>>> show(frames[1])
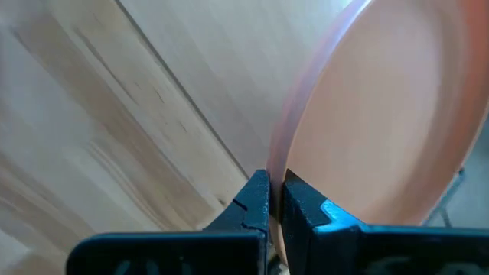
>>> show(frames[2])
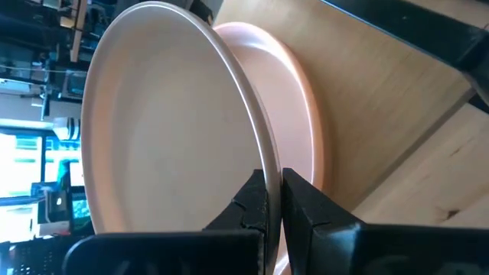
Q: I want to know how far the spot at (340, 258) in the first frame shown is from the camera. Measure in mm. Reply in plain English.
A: Close to 47 millimeters.
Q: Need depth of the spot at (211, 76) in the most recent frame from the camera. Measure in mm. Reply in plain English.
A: About 139 millimeters.
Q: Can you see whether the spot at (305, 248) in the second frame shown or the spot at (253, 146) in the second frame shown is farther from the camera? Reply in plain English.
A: I'd go with the spot at (253, 146) in the second frame shown.
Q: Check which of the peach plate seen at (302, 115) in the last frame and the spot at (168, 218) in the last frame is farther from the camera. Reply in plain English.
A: The spot at (168, 218) in the last frame is the more distant one.
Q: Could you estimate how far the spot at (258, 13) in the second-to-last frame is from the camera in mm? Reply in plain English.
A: Its depth is about 328 millimeters.
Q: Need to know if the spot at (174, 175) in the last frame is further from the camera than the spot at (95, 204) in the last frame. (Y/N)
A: N
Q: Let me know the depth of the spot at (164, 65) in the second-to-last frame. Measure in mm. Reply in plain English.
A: Around 290 millimeters.
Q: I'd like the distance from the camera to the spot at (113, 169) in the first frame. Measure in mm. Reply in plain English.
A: It's about 285 millimeters away.
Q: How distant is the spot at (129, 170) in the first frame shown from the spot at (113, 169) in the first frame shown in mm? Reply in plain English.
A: Estimated: 18 millimeters.
